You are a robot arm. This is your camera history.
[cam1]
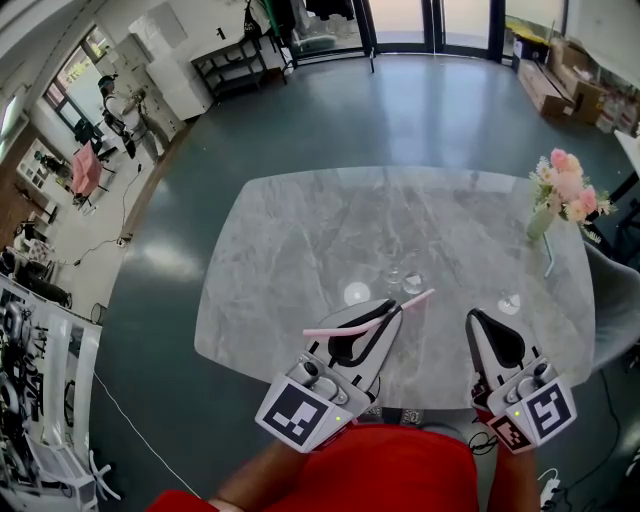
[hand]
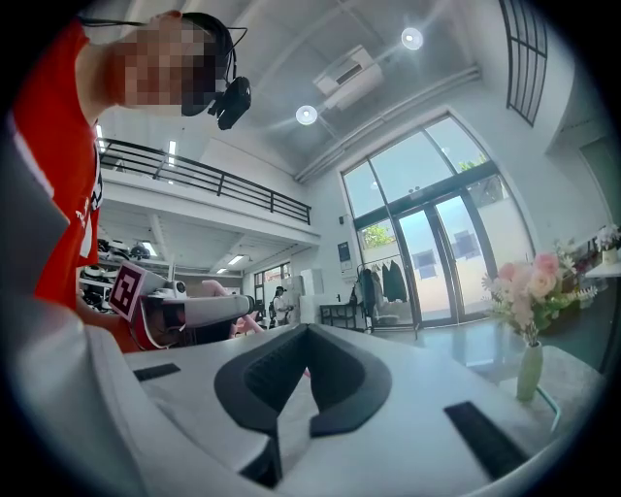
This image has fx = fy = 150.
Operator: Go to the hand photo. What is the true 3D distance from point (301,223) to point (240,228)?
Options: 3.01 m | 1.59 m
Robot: 1.59 m
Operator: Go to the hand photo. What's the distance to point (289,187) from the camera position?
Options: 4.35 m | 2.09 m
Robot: 4.35 m
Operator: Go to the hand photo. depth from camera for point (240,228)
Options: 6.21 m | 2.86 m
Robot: 2.86 m
